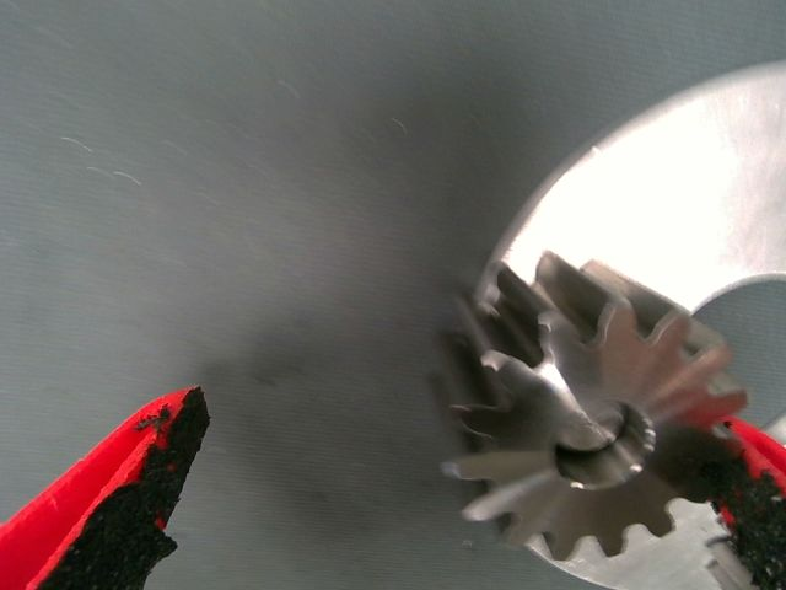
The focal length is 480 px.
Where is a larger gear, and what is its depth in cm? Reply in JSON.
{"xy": [604, 390], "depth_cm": 7.4}
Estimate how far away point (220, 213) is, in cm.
9.9
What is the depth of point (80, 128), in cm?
9.2
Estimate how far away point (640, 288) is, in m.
0.082
